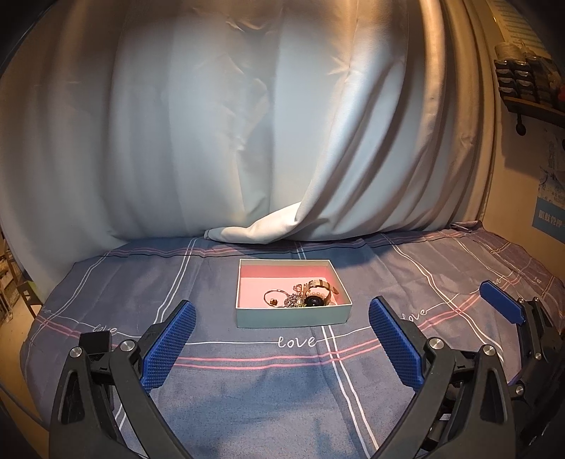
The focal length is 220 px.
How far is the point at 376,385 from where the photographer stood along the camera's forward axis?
0.778ft

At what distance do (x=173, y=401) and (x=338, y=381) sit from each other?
0.764 ft

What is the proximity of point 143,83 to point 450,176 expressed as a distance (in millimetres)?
945

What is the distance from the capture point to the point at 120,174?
415 mm

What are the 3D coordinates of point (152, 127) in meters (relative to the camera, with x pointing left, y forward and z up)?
(0.281, 0.364, 0.238)

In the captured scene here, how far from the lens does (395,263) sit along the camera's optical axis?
533mm

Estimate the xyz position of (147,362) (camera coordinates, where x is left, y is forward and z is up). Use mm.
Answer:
(49, 58, -46)

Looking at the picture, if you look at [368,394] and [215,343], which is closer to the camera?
[368,394]

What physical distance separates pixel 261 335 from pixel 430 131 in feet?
2.047

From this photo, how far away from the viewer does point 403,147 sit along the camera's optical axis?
0.465 meters

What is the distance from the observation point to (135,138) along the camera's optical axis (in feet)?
1.197

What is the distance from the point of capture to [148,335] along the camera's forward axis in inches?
2.82

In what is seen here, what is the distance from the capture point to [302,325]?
0.359 metres

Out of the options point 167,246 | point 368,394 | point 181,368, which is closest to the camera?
point 368,394

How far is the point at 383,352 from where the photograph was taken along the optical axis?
0.292m

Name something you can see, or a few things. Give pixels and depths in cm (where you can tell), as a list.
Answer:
- ring (273, 302)
- curtain (247, 141): 48.9 cm
- watch (316, 295): 43.2 cm
- tangled chain (293, 301)

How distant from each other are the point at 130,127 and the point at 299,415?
0.599m

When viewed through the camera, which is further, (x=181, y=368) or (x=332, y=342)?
(x=332, y=342)
